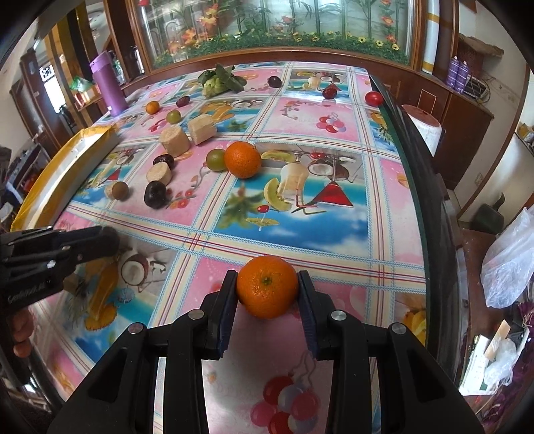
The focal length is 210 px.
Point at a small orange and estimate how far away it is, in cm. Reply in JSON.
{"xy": [267, 292], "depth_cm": 9.8}
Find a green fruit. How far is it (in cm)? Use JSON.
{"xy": [216, 160], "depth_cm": 19.1}
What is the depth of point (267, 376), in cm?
9.8
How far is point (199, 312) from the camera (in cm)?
7.7
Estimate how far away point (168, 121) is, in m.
0.286
